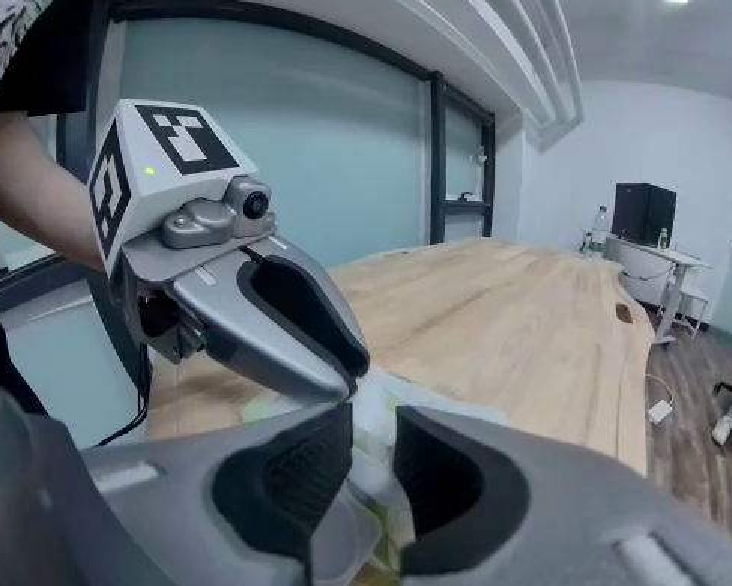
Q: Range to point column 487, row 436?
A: 2.5 in
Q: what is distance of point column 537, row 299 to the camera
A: 15.7 in
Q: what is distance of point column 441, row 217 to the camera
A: 56.7 in
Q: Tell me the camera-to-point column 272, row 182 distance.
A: 32.8 in
